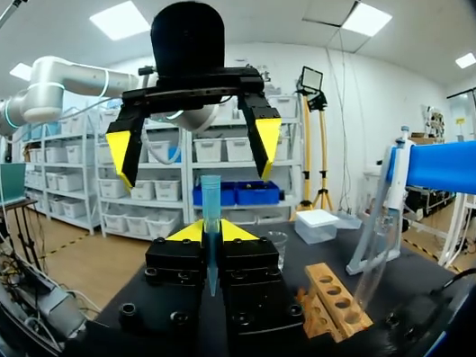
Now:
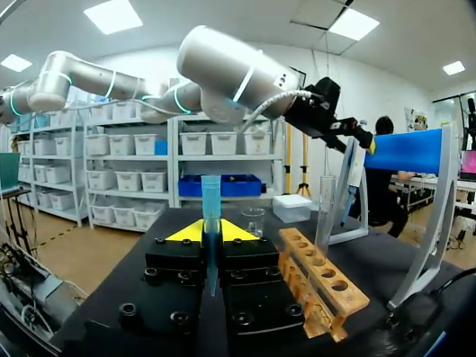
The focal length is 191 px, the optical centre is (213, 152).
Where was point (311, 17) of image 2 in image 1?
[324, 14]
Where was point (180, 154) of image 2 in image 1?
[194, 161]
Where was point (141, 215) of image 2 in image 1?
[155, 224]
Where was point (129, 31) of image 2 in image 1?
[137, 35]
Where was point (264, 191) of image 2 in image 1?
[282, 198]
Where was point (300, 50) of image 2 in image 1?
[315, 49]
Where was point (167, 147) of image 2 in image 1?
[181, 154]
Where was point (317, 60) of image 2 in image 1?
[332, 59]
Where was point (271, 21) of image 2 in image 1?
[283, 19]
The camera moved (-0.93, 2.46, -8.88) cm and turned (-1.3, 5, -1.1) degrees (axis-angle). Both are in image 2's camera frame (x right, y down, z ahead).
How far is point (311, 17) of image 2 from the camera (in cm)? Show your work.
In image 1: (324, 14)
Lens distortion: too large to triangulate
Depth: about 166.2 cm
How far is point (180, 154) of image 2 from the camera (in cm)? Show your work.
In image 1: (194, 161)
Lens distortion: small
Without the rotation = (194, 161) rotated by (1.3, -5, 1.1) degrees = (177, 156)
Shift in x = 177 - 180 = -3 px, too small to triangulate
Depth: about 207.6 cm
